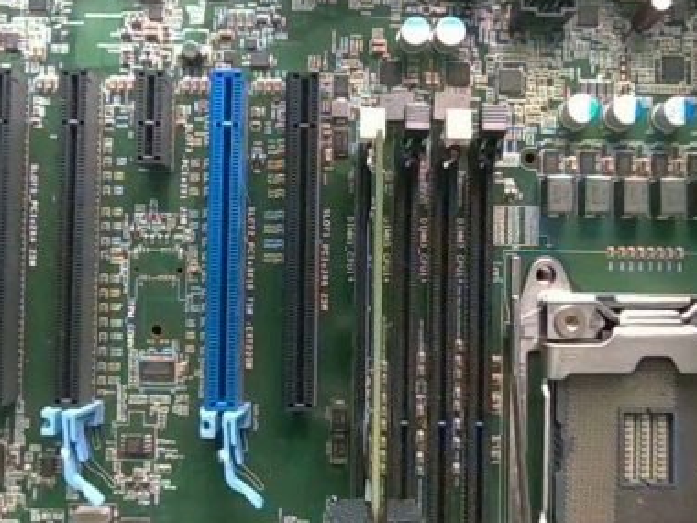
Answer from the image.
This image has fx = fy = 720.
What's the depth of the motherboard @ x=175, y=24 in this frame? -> Approx. 7.9in.
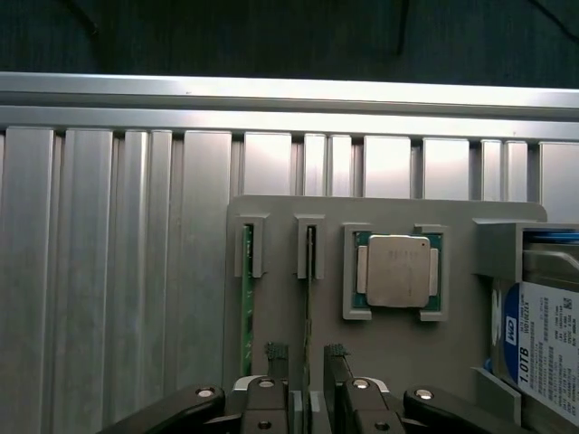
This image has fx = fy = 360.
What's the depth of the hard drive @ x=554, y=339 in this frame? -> Approx. 6.7in.
